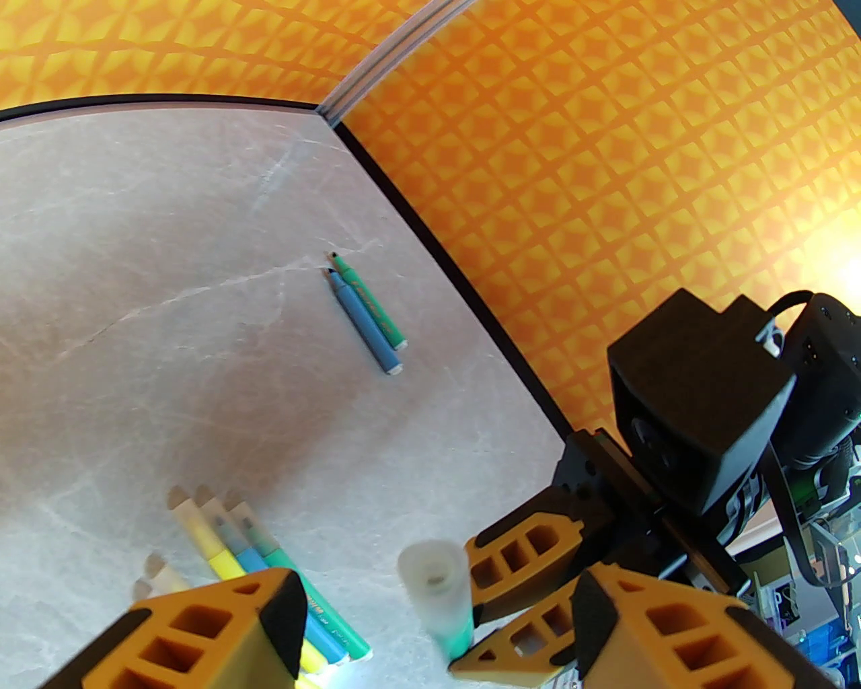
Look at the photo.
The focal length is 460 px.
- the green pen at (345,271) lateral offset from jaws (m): left 0.062
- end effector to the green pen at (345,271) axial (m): 0.381
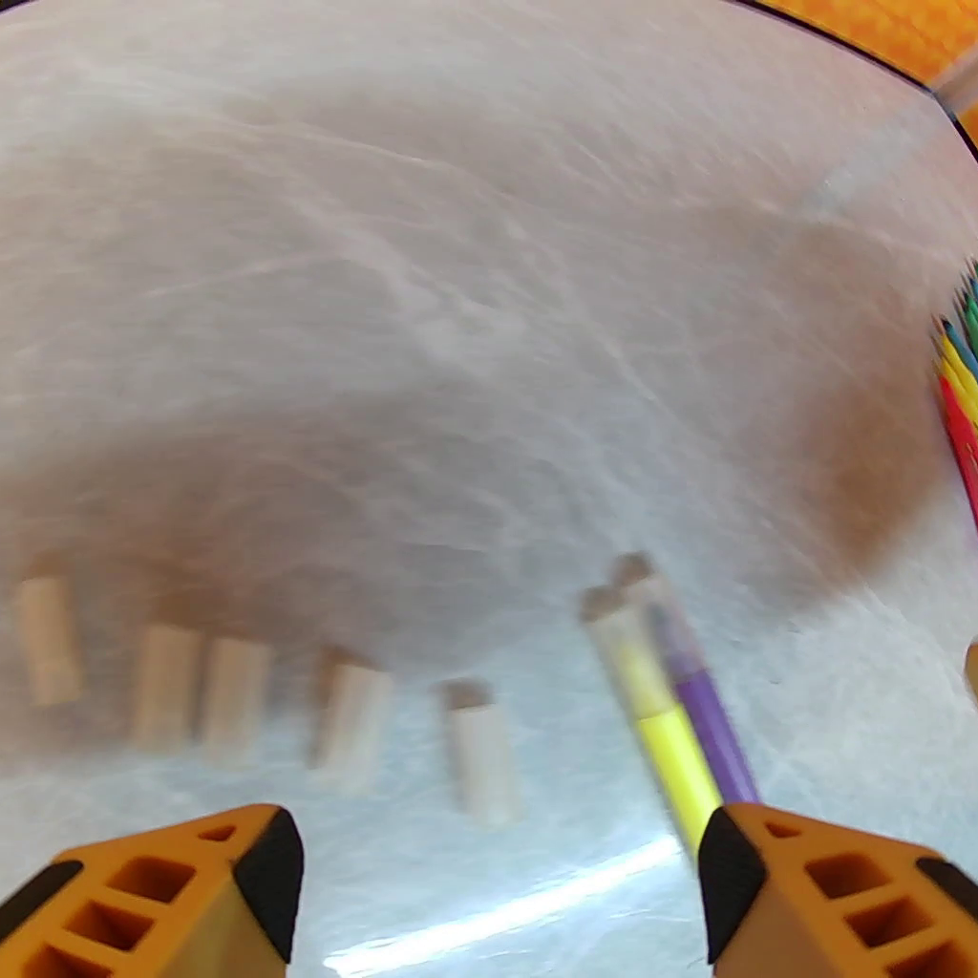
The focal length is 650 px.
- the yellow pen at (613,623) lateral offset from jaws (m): right 0.050
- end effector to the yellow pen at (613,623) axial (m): 0.098
